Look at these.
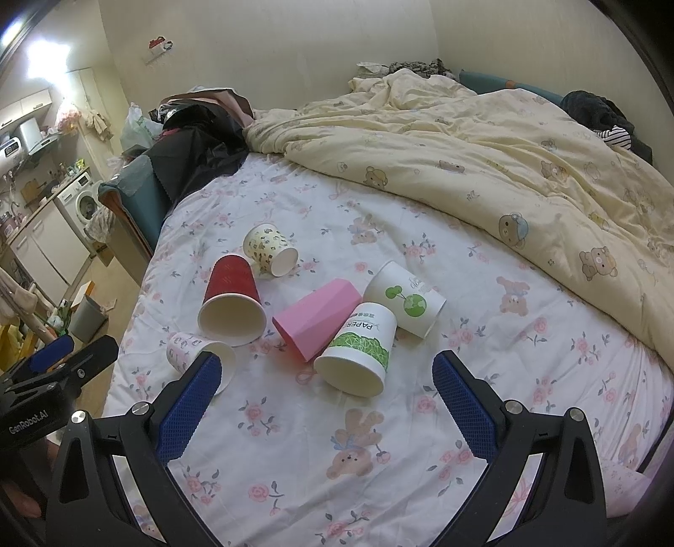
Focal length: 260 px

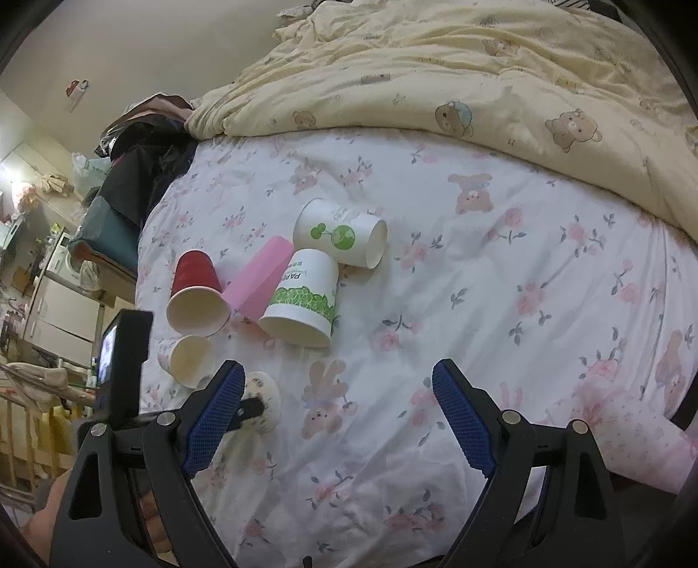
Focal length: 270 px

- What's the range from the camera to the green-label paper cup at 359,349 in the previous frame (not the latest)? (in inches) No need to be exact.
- approximately 9 in
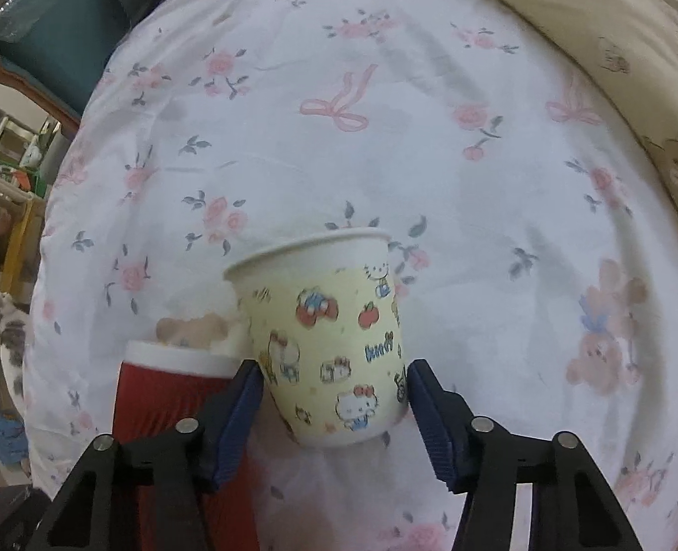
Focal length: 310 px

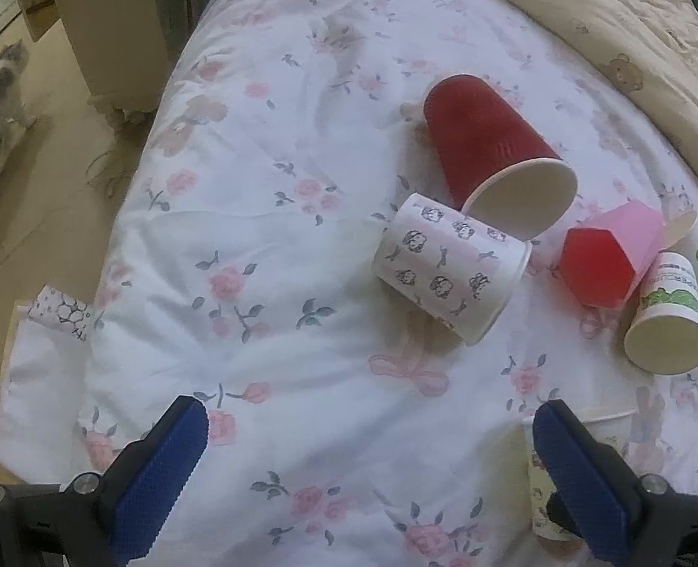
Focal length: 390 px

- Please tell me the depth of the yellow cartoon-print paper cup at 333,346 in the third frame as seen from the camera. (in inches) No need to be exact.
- approximately 4 in
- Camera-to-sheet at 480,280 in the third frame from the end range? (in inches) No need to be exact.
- approximately 9 in
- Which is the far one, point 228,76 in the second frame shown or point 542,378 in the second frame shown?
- point 228,76 in the second frame shown
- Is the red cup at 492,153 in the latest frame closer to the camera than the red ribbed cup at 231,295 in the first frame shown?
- yep
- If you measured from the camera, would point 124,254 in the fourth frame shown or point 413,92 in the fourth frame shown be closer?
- point 124,254 in the fourth frame shown
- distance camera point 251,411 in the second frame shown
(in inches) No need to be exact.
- approximately 9 in
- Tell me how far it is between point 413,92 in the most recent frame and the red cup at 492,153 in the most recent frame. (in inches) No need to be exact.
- approximately 6 in
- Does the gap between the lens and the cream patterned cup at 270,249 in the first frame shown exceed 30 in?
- nope
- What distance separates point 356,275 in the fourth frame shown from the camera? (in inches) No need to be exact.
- approximately 9 in
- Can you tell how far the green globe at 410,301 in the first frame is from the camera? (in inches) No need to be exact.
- approximately 10 in
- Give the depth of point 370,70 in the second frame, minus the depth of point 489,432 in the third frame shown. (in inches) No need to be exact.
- 11 in
